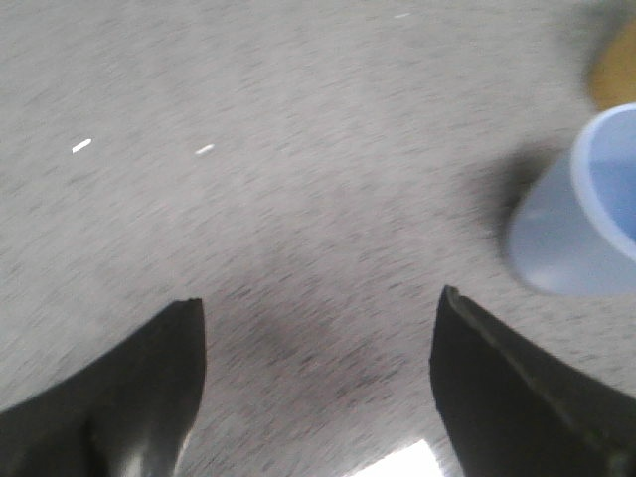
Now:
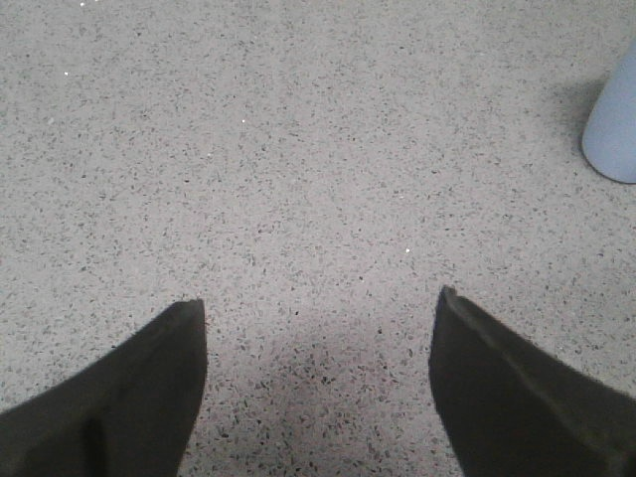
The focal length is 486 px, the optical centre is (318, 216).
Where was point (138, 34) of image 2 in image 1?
out of view
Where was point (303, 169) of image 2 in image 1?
hidden
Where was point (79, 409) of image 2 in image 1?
on the gripper
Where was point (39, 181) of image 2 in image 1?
out of view
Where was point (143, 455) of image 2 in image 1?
on the gripper
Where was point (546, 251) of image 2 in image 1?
hidden
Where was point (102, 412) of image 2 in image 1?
on the gripper
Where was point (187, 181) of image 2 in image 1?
hidden
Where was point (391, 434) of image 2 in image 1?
out of view
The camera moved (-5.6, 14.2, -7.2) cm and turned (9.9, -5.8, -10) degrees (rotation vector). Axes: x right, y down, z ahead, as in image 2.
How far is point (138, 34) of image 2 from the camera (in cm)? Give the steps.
Same point in image 1: out of view, so can't triangulate
Estimated depth ≈ 37.9 cm
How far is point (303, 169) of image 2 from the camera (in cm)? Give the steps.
Same point in image 1: hidden, so can't triangulate
Estimated depth ≈ 32.5 cm
